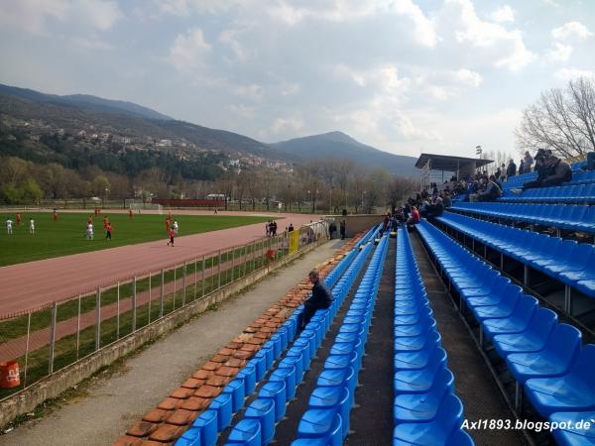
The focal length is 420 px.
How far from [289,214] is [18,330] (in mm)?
70337

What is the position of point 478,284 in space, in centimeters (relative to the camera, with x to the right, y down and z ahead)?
(272, 93, 627)

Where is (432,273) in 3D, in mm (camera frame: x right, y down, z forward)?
(3522, 1303, 10859)

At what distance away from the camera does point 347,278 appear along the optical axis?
10.5 meters

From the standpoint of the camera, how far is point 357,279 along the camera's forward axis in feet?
40.7

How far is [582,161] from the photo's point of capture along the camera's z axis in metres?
15.6

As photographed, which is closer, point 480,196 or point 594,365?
point 594,365

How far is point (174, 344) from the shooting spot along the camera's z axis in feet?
31.0

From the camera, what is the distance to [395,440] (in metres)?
2.80

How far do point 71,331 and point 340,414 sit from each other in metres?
7.73

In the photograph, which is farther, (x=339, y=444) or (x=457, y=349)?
(x=457, y=349)

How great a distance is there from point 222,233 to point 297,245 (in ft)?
50.1

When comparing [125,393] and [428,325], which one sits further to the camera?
[125,393]

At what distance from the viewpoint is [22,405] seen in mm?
6121

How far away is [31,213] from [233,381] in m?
72.9

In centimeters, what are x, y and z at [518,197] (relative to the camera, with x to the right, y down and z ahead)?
(731, -84, 1383)

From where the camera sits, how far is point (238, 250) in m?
16.3

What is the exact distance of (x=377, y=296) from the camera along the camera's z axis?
362 inches

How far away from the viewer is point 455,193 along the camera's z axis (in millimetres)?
25109

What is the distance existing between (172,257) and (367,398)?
65.4 ft

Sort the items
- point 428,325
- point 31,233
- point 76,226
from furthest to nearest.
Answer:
point 76,226
point 31,233
point 428,325

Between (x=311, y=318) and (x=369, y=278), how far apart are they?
276cm

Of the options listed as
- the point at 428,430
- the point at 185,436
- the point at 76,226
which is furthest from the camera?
the point at 76,226
